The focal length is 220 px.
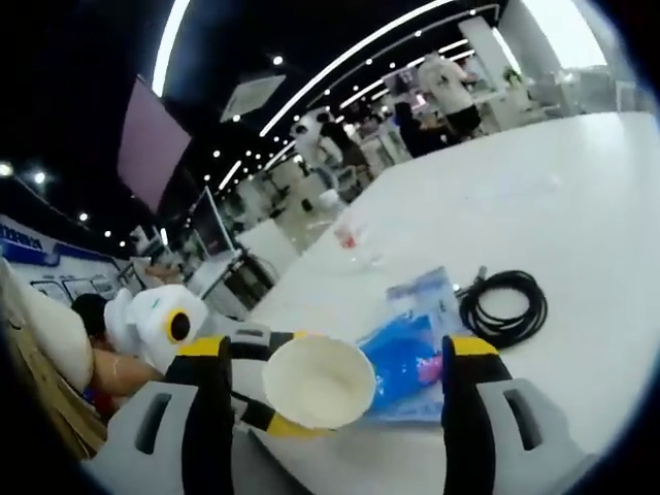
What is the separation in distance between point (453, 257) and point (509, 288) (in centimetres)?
12.4

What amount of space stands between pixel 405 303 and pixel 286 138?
16.131 feet

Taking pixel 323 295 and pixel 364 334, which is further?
pixel 323 295

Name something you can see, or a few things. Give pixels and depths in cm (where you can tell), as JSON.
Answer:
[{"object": "coiled black cable", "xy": [505, 304]}, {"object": "blue plastic packet", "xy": [413, 352], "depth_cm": 19.4}]

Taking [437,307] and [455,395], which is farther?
[437,307]

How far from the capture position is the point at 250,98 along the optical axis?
2602 millimetres

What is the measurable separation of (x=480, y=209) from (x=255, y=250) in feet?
6.523

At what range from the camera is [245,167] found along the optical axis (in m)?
4.444

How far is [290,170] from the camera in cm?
462.0

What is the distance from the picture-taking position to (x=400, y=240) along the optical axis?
466 millimetres

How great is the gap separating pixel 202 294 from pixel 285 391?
58.4cm

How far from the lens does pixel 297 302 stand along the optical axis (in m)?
0.490

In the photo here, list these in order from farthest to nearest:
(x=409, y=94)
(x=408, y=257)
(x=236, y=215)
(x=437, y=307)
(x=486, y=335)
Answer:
1. (x=236, y=215)
2. (x=409, y=94)
3. (x=408, y=257)
4. (x=437, y=307)
5. (x=486, y=335)

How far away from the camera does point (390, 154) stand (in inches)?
133.82

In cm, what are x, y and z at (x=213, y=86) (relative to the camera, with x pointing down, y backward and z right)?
(-206.5, -197.4, -157.4)

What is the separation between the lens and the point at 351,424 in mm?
184

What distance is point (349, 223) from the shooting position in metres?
0.401

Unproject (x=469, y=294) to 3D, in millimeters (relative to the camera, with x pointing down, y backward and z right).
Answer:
(63, -230, 169)
